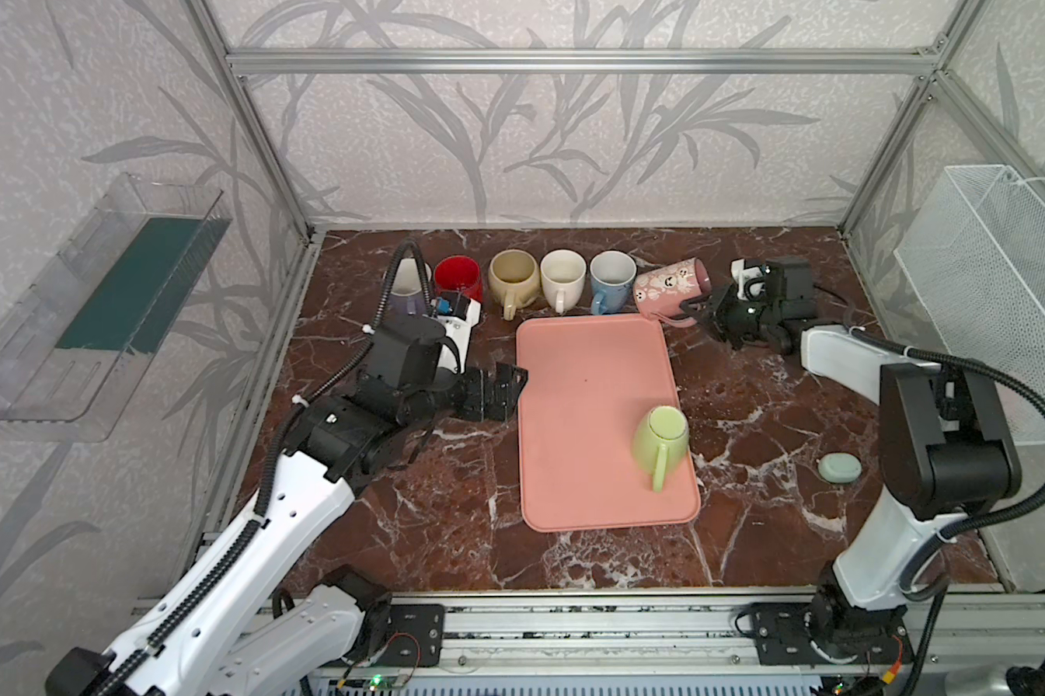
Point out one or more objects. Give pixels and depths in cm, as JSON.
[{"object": "beige speckled round mug", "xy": [510, 274], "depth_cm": 110.6}, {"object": "aluminium front rail", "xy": [619, 652], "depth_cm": 74.4}]
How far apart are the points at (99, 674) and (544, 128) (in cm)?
94.9
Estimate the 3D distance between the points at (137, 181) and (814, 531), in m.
1.074
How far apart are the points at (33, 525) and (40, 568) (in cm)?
4.8
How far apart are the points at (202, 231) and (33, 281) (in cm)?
17.2
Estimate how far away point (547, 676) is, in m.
0.727
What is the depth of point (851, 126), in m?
1.101
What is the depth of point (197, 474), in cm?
91.5
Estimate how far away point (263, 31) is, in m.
0.945
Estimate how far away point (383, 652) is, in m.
0.733
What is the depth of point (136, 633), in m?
0.399
